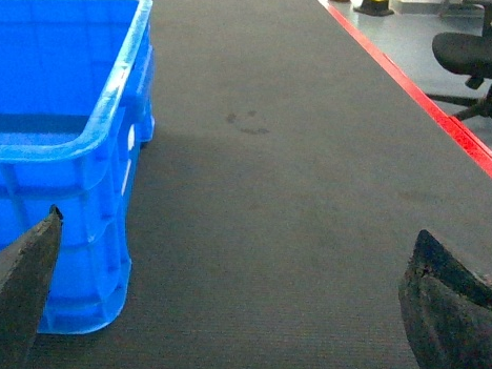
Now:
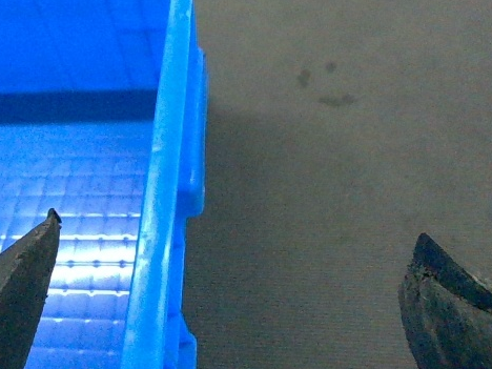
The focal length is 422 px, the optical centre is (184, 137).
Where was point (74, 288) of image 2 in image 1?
hidden
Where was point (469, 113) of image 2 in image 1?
[350, 140]
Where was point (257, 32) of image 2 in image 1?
[197, 93]
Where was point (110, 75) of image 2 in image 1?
[80, 95]
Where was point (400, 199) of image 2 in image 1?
[296, 185]
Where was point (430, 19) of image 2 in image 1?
[326, 92]
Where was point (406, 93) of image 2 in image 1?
[305, 129]
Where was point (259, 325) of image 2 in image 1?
[181, 254]
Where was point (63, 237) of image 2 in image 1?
hidden
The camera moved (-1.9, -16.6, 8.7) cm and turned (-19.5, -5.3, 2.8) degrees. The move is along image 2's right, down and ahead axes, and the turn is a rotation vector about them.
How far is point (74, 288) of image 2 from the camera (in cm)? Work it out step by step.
Same point in image 1: hidden, so can't triangulate
Estimated depth ~ 33.0 cm
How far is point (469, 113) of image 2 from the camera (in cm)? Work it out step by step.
Same point in image 1: (350, 140)
Lens distortion: small
Without the rotation = (350, 140) rotated by (19.5, 5.3, -2.8) degrees = (406, -23)
Disparity in y = -23 - 113 = -136 px
Pixels from centre = -23 - 137 = -160 px
Depth = (focal length * move down - pixels from centre * move ahead) / disparity = (422 * (-16.6) - (-160) * 8.7) / (-136) = (-7005.2 - (-1392)) / (-136) = -5613.2 / (-136) = 41.3 cm
